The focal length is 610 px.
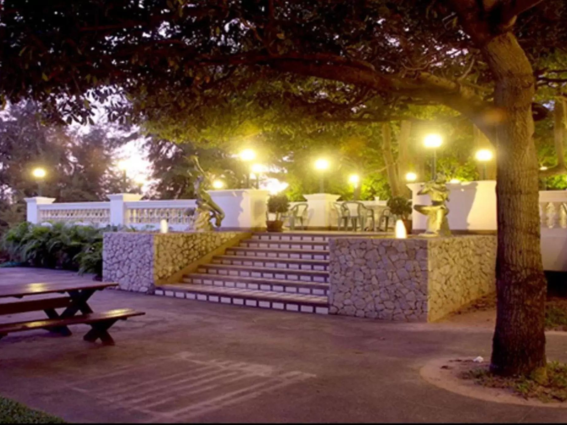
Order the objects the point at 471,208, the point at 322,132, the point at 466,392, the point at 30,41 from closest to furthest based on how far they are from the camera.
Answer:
the point at 466,392
the point at 30,41
the point at 471,208
the point at 322,132

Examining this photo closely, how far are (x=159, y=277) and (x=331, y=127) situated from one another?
6739 millimetres

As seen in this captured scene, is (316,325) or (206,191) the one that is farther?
(206,191)

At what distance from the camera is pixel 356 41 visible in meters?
9.75

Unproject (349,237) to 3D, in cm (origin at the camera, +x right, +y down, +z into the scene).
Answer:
(112, 43, 1058)

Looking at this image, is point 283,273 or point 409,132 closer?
point 283,273

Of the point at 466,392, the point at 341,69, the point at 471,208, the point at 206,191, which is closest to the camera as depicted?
the point at 466,392

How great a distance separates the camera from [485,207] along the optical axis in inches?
503

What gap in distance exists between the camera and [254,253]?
14.8 metres

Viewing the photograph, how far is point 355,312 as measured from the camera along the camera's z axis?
1033 centimetres

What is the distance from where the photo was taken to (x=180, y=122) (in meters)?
12.6

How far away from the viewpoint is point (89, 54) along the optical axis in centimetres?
754

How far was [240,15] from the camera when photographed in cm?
792

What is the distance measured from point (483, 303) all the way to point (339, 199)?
21.6m

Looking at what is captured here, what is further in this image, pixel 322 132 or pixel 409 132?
pixel 409 132

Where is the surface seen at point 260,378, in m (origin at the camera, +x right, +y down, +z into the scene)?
(-0.23, 1.64, 6.08)

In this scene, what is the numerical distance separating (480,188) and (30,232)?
14029 mm

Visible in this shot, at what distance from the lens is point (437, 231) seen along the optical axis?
1143cm

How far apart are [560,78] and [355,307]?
23.0 ft

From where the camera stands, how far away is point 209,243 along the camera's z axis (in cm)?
1502

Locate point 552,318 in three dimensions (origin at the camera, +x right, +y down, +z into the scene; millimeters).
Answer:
(4069, 1604, 9609)

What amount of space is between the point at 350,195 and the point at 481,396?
105 ft

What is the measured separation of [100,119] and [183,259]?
1906 centimetres
